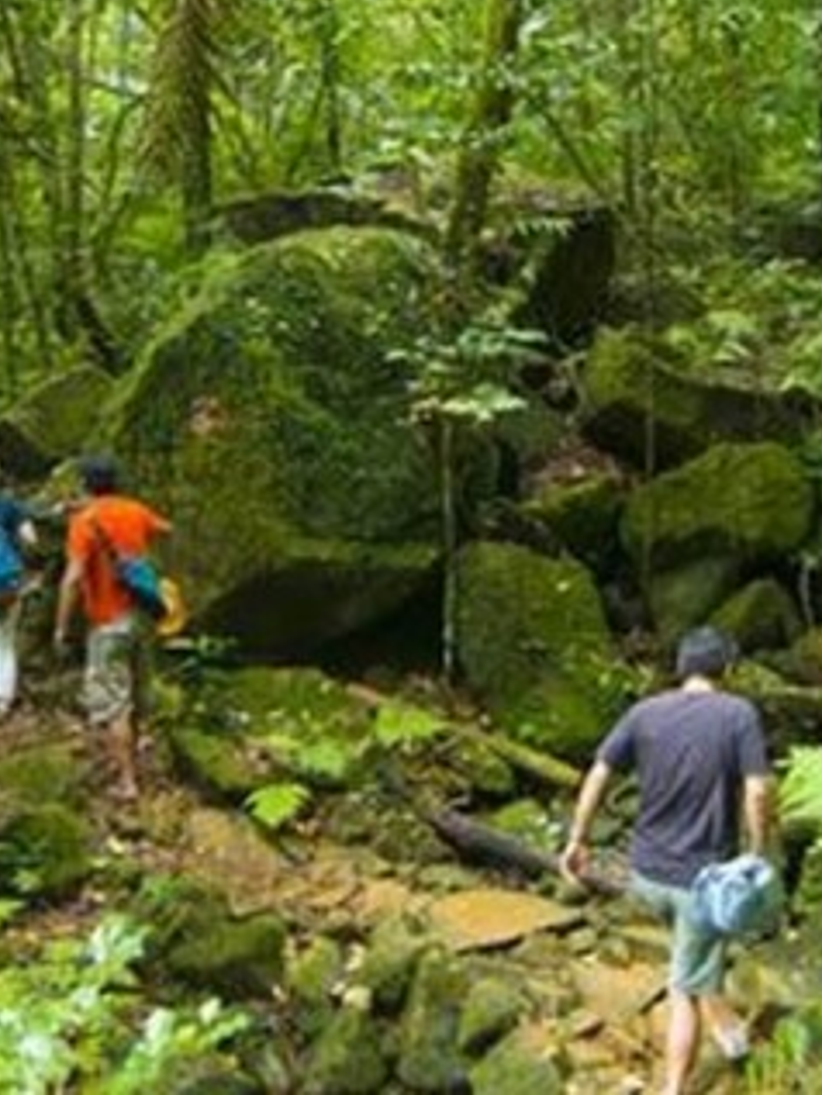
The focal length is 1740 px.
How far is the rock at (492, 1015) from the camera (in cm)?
689.5
